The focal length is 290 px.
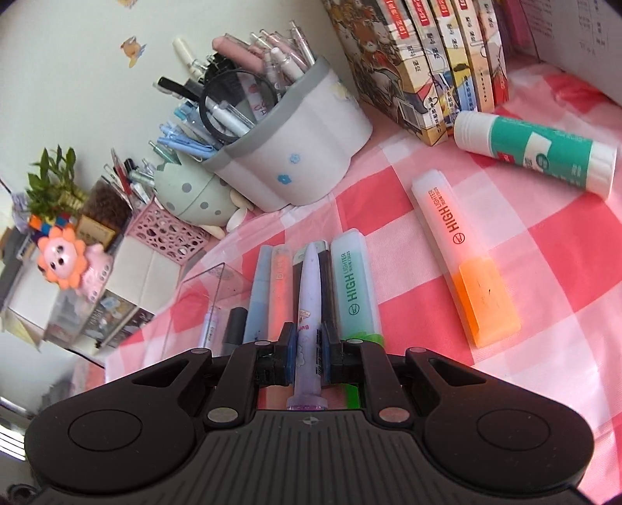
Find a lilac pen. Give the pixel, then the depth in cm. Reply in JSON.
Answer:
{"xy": [310, 295], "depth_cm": 17.0}

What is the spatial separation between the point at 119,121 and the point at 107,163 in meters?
0.07

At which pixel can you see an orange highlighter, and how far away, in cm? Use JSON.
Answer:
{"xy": [463, 253], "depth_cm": 13.7}

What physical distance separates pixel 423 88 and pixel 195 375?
0.696ft

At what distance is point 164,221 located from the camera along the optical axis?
0.34 metres

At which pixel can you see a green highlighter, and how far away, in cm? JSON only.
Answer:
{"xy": [352, 288], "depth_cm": 17.3}

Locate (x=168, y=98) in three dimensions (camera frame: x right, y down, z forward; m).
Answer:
(-0.173, -0.200, 0.282)

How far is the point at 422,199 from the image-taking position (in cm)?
17.3

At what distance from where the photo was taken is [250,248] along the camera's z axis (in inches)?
11.37

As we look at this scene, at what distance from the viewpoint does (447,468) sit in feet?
0.13

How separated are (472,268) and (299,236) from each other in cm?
15.4

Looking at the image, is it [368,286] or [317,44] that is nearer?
[368,286]

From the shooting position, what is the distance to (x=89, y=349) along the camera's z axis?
0.38 metres

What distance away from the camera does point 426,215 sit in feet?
0.55

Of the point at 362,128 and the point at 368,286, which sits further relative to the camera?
the point at 362,128

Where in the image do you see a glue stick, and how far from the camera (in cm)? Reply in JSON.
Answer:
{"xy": [537, 150], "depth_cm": 11.9}

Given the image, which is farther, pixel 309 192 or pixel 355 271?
pixel 309 192

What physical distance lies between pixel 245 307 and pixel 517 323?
0.21m

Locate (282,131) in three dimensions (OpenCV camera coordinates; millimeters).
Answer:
(-21, -98, 202)

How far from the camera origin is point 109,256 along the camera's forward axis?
1.012 ft

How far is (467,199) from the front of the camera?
0.535 ft
